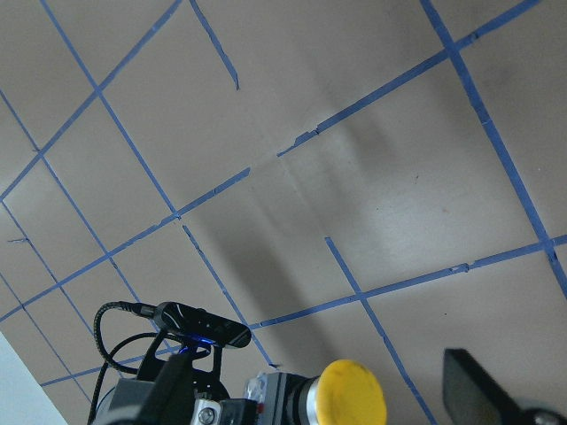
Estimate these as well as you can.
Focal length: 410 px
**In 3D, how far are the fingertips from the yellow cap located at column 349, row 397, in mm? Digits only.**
69

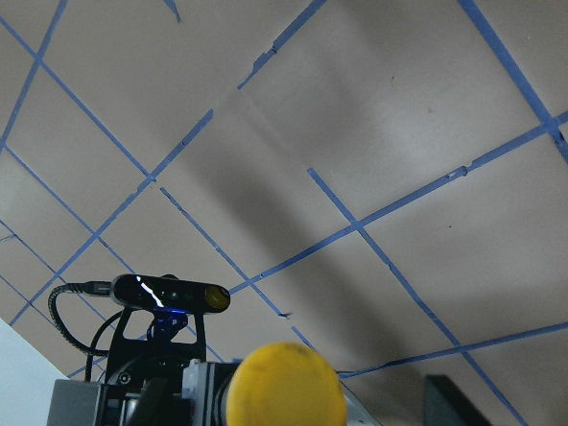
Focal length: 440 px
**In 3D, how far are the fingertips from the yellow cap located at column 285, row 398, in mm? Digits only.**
32

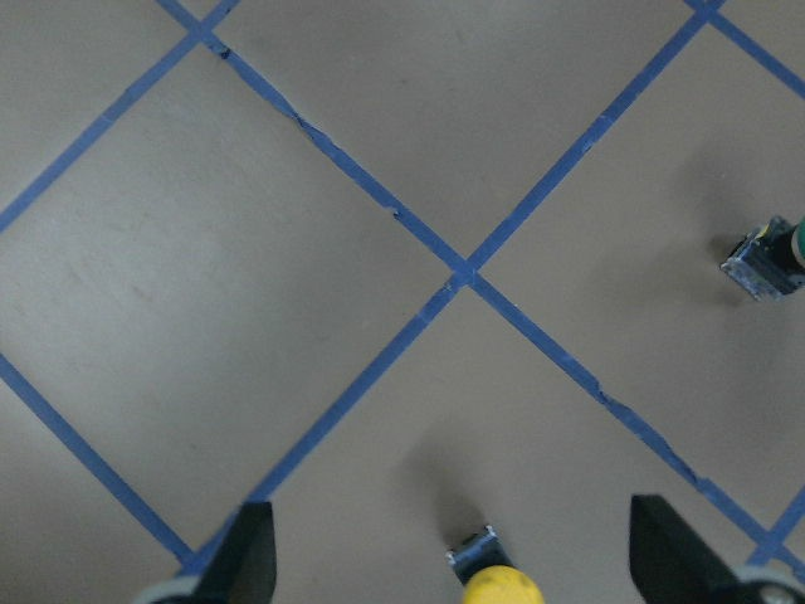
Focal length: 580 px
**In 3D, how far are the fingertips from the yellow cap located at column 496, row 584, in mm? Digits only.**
181

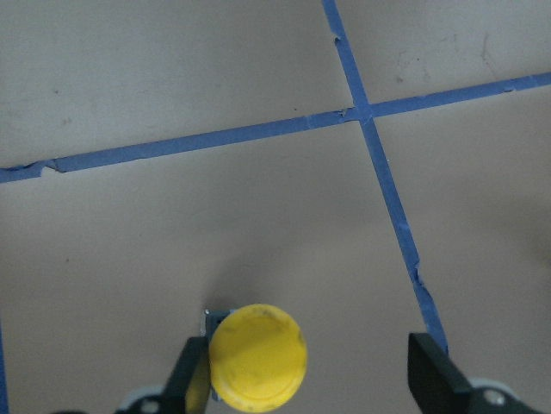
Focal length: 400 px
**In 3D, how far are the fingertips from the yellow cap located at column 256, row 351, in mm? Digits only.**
21

